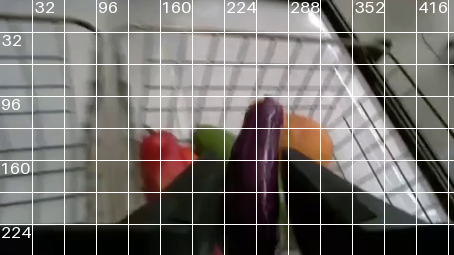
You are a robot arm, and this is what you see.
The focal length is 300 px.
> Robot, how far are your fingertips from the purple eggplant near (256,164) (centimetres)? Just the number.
2
